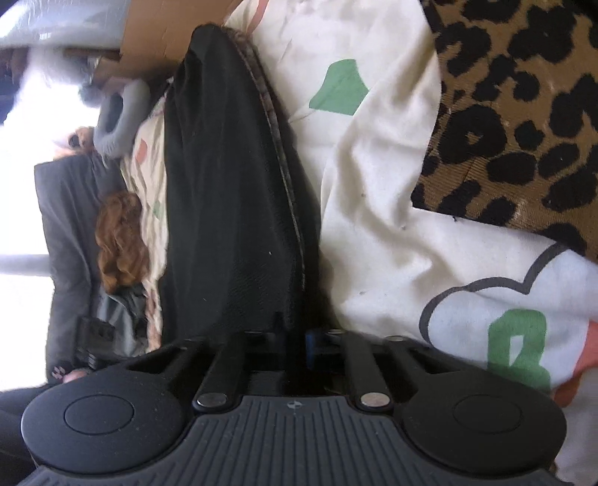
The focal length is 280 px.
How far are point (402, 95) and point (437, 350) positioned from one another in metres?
0.108

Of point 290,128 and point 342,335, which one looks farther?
point 290,128

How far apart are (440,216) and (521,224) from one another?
0.120 ft

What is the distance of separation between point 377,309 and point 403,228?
0.037 meters

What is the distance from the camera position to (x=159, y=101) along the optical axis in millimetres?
636

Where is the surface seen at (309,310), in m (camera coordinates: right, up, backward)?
(0.005, -0.026, -0.130)

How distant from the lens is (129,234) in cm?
71.0

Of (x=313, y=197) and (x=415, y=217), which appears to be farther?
(x=313, y=197)

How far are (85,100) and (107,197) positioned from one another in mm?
378

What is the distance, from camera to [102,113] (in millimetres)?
694

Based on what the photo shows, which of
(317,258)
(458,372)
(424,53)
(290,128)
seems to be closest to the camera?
(458,372)

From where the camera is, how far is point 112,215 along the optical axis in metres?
0.740

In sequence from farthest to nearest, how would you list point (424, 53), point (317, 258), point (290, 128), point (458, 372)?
point (290, 128) > point (317, 258) > point (424, 53) > point (458, 372)

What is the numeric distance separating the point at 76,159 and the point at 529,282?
3.878 ft

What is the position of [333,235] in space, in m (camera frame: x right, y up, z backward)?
(0.019, 0.011, -0.141)

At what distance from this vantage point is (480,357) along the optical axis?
7.6cm

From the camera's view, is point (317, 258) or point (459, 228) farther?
point (317, 258)

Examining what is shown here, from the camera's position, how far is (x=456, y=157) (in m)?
0.080

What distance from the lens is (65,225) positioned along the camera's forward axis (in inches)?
28.92

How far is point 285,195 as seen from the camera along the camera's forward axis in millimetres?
144

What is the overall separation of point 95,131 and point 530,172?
43.15 inches

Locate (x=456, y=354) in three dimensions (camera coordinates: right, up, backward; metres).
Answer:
(0.058, -0.035, -0.084)

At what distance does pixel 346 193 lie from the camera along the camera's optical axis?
0.134 m
